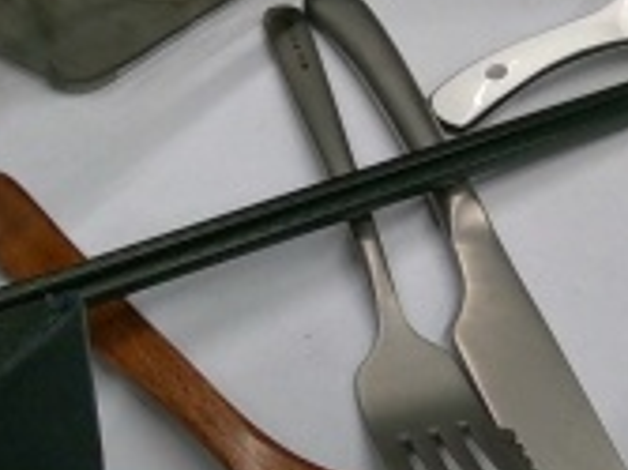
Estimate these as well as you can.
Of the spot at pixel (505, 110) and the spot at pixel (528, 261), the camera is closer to the spot at pixel (528, 261).
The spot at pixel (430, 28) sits 25.6 centimeters from the camera.
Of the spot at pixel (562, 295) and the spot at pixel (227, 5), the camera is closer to the spot at pixel (562, 295).
